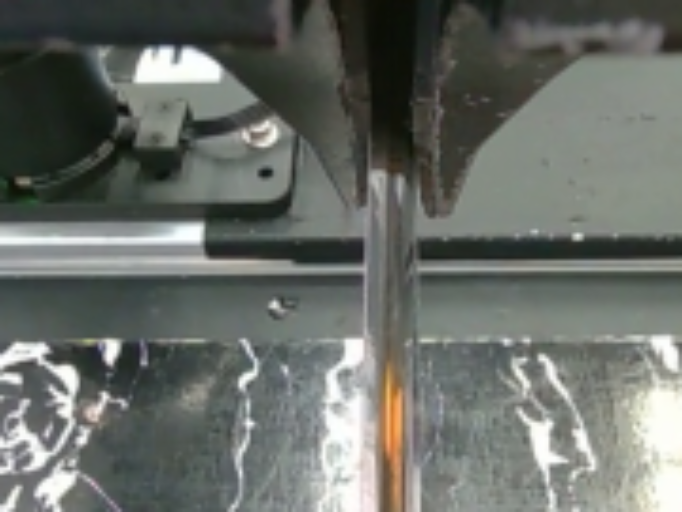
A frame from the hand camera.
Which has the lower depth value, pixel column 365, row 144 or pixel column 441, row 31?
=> pixel column 441, row 31
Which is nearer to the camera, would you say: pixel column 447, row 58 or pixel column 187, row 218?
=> pixel column 447, row 58
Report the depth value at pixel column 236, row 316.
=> 0.305 metres
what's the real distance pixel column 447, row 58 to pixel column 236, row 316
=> 0.234 metres
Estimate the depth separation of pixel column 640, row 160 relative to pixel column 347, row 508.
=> 0.076 metres
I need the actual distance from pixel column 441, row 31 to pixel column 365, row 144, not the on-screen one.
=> 0.032 metres
